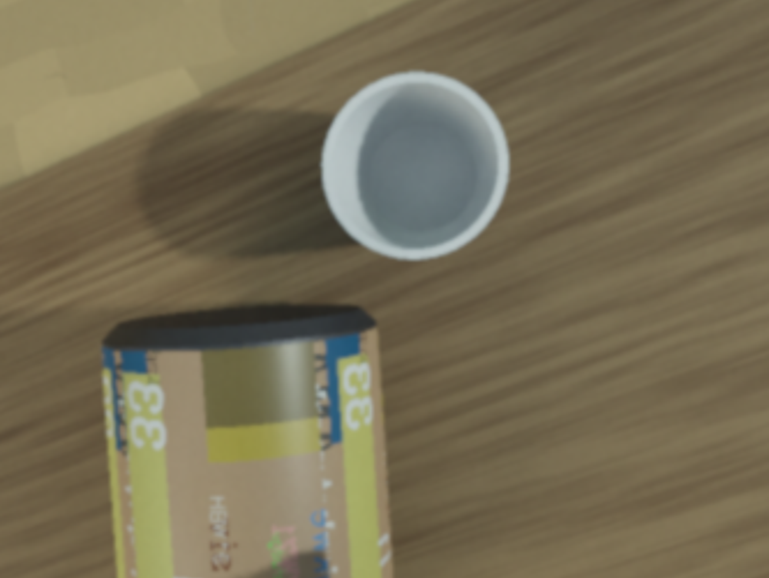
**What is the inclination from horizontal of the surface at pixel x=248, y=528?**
13°.

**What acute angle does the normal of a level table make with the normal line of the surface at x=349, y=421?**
58°.

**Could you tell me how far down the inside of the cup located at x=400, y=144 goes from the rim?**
4.3 centimetres.

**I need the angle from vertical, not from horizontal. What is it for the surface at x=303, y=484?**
55°.

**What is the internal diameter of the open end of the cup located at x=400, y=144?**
4.1 centimetres.

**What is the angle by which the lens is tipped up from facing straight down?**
6°.

